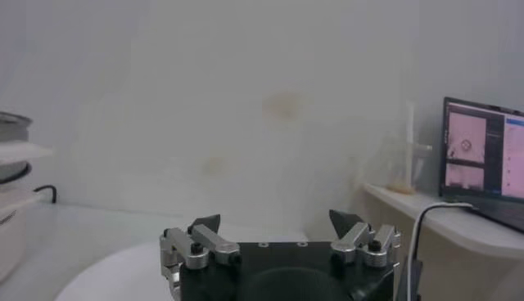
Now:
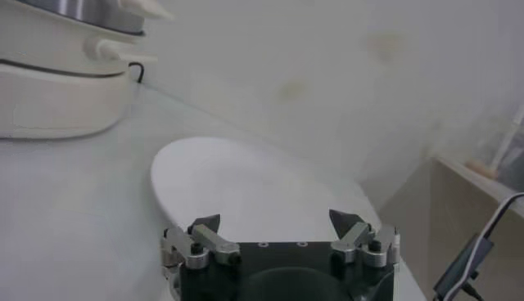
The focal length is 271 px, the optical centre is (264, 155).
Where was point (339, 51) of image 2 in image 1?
[243, 121]
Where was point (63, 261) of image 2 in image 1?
out of view
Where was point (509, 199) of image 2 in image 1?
[420, 215]
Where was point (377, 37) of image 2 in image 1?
[273, 101]
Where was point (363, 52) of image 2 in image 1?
[265, 116]
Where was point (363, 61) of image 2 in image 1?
[268, 124]
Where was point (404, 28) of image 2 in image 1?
[292, 88]
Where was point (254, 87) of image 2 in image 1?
[175, 174]
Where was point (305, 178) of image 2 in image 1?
hidden
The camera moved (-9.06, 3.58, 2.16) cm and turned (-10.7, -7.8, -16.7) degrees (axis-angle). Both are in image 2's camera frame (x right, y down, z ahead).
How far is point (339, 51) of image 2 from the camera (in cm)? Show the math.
In image 1: (243, 121)
Lens distortion: small
With the camera's turn undone = (243, 121) rotated by (10.7, 7.8, 16.7) degrees = (298, 69)
Shift in x = 298 - 339 = -41 px
Pixels from centre = 298 - 264 = 34 px
Depth = (focal length × move right - pixels from centre × move ahead) / shift = (271 × (-9.06) - 34 × 2.16) / (-41) = (-2455.26 - 73.44) / (-41) = -2528.7 / (-41) = 61.7 cm
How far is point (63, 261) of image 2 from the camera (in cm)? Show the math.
In image 1: out of view, so can't triangulate
Estimated depth ≈ 20.9 cm
